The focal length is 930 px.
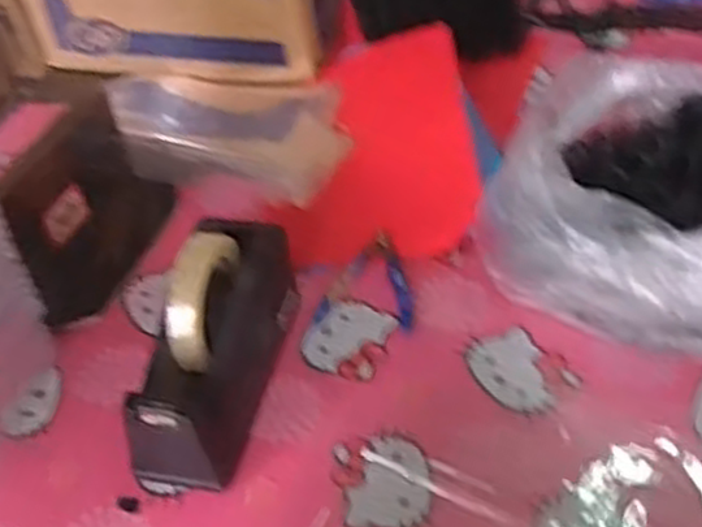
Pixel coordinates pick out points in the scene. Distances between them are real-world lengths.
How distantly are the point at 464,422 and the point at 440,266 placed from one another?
168 mm

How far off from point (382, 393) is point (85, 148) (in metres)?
0.385

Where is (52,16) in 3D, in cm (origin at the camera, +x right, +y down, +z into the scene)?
(-35.0, -29.0, 111.0)

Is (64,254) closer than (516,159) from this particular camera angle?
No

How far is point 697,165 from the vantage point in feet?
2.348

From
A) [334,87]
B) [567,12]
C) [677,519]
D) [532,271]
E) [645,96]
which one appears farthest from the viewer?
[567,12]

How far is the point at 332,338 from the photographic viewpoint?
80.2 centimetres

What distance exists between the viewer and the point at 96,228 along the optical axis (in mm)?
916

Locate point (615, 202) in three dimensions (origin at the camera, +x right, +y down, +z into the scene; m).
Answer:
(0.205, -0.047, 0.717)

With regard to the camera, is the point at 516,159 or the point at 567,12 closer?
the point at 516,159

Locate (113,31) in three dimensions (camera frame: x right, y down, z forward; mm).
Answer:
(-274, -268, 1092)

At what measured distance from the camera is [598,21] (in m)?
1.125

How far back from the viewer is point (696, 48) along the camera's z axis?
106.9 centimetres

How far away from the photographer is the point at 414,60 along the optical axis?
97.3cm

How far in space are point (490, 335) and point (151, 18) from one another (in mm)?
559

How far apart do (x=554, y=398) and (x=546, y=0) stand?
2.001 ft

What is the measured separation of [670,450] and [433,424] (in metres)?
0.179

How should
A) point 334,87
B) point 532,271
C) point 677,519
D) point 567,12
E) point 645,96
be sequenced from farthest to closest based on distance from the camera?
point 567,12, point 334,87, point 645,96, point 532,271, point 677,519

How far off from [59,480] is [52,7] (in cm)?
60.7

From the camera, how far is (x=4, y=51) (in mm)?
2488

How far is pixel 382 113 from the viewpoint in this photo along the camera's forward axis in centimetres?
97.0

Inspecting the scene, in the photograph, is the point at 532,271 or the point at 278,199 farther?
the point at 278,199

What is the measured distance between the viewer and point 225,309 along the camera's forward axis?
28.38 inches
